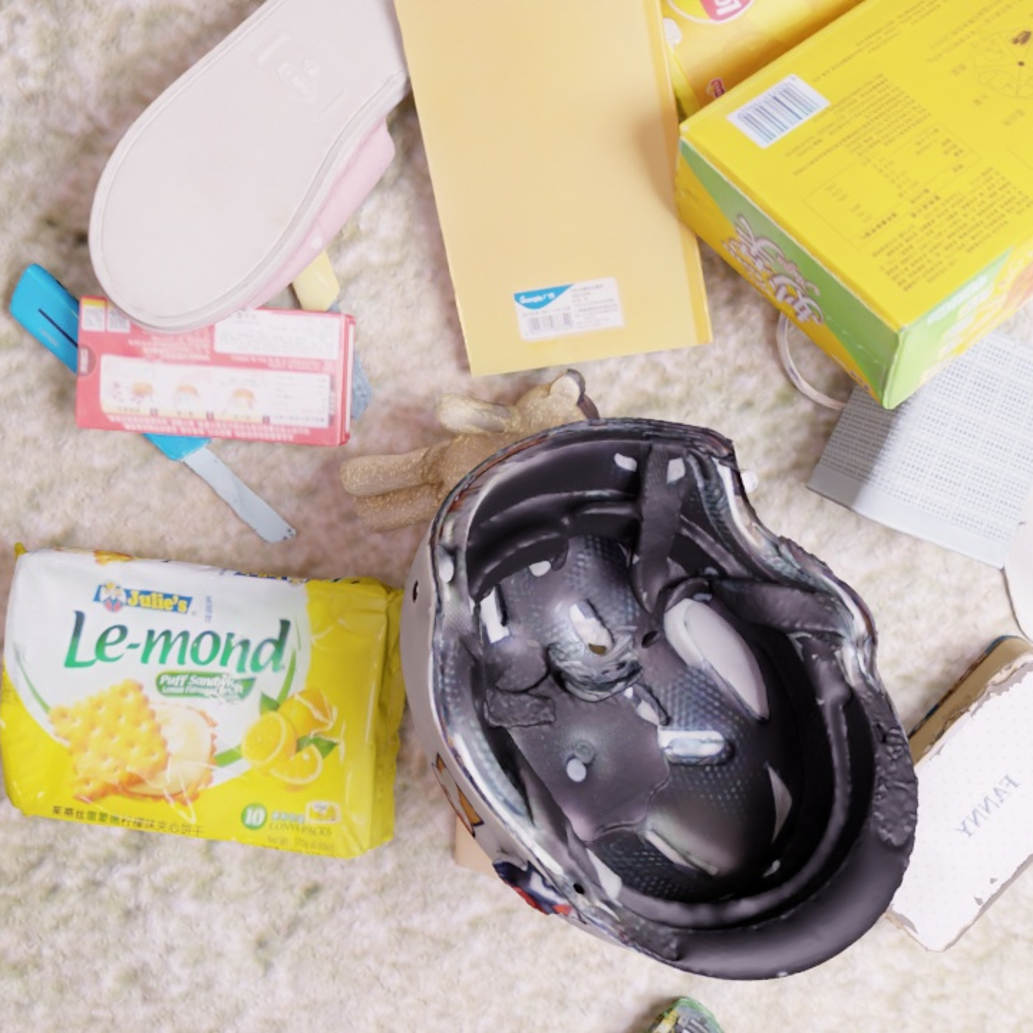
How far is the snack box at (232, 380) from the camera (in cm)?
74.6
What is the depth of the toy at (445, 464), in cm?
74.3
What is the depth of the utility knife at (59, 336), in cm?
77.3
